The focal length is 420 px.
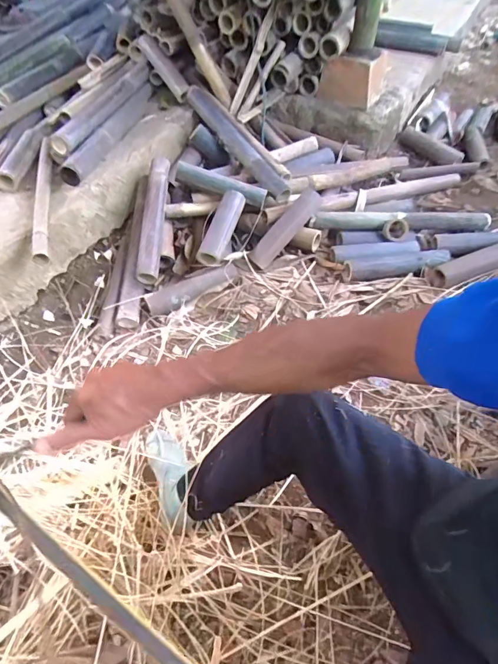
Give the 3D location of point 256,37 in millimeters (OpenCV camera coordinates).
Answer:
(31, -1143, 1612)

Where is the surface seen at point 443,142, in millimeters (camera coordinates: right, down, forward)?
(962, -936, 2054)

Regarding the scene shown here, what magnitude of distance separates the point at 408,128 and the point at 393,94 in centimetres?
19.5

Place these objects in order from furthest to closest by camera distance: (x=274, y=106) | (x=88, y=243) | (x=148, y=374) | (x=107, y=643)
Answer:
(x=274, y=106) > (x=88, y=243) > (x=107, y=643) > (x=148, y=374)

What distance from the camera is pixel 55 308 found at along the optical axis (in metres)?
1.36

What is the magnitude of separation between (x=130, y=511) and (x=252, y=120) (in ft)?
5.13

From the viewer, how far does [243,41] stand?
5.424 ft

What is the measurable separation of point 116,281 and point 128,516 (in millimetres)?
765

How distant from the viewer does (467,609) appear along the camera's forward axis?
1.357 ft

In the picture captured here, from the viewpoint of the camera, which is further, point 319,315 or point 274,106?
point 274,106

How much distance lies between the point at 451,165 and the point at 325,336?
73.00 inches

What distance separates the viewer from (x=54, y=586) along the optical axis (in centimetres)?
79.6

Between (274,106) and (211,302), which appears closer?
(211,302)

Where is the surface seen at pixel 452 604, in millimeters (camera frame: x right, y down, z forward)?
(211, 282, 430)

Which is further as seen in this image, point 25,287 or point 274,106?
point 274,106

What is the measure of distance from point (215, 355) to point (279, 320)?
896 mm

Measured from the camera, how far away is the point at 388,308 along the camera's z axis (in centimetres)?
136.9

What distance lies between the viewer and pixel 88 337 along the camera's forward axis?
1308mm

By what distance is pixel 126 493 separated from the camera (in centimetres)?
94.6

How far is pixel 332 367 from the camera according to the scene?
43.8 centimetres

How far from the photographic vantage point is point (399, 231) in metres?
1.53

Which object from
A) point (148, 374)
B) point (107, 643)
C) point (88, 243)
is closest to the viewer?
point (148, 374)

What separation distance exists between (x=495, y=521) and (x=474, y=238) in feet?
4.31
